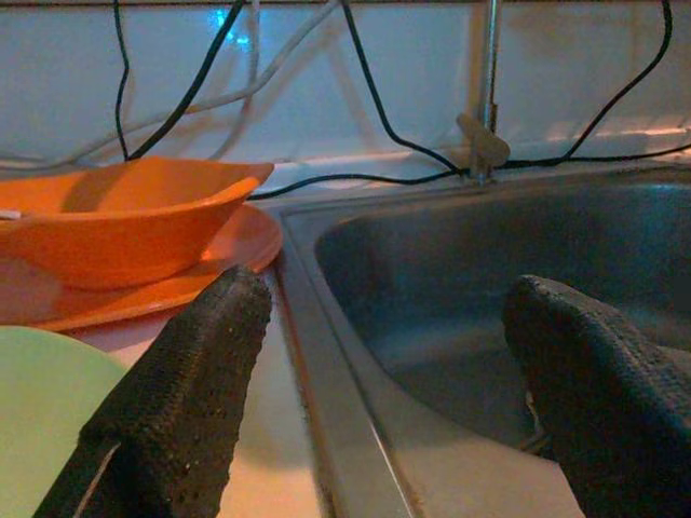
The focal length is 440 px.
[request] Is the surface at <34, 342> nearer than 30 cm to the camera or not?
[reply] Yes
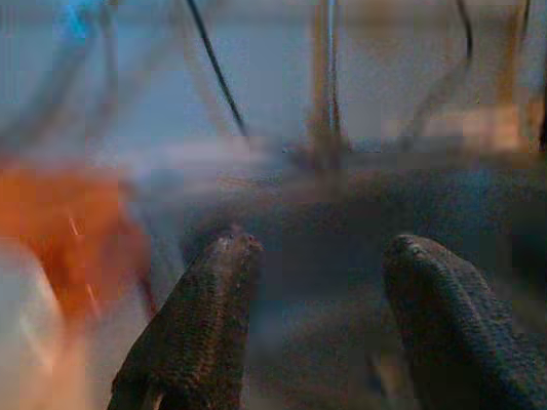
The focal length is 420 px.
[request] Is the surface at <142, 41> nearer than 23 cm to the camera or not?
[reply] No
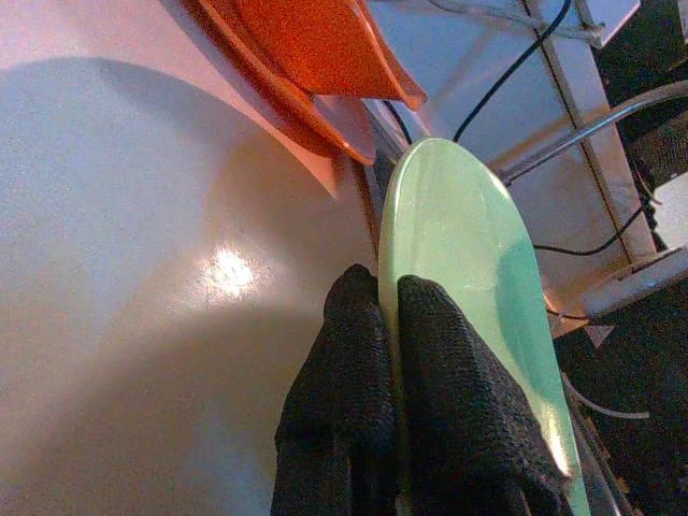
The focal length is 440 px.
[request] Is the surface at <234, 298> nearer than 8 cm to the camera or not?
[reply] No
